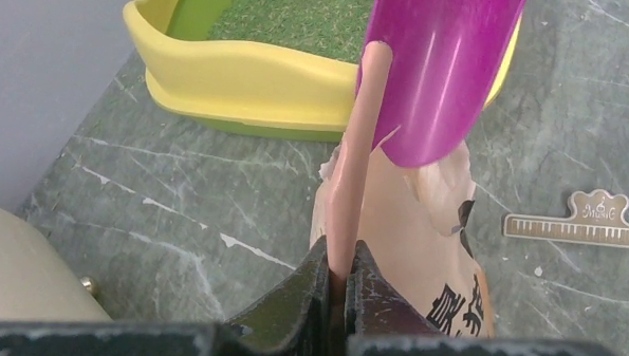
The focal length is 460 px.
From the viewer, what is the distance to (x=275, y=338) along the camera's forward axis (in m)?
0.072

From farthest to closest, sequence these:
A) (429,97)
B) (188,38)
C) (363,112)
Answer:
(188,38) → (429,97) → (363,112)

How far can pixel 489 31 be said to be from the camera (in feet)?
0.559

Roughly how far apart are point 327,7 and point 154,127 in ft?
0.825

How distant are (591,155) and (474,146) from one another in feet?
0.345

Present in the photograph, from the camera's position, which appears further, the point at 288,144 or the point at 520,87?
the point at 288,144

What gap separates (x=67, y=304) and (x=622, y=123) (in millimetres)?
480

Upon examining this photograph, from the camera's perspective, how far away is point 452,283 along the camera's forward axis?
0.184m

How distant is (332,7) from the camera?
0.528m

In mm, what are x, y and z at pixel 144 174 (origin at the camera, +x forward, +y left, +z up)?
(552, 194, 3)

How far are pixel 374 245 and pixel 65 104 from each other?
56.9 cm

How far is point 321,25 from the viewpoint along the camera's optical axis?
0.525 m

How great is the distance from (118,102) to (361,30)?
32.8 cm

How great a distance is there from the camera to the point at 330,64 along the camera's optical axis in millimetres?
366

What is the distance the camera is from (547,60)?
0.443m

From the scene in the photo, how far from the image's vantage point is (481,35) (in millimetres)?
172

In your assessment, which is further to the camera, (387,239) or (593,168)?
(593,168)

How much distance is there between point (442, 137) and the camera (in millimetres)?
186

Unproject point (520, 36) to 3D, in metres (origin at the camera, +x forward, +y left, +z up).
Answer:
(0.465, -0.218, 0.150)

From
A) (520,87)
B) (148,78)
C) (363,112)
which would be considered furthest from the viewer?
(148,78)

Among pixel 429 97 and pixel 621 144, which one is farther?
pixel 621 144

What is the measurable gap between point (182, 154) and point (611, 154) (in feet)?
1.471

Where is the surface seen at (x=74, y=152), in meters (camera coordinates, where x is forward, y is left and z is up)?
(0.604, 0.297, 0.031)
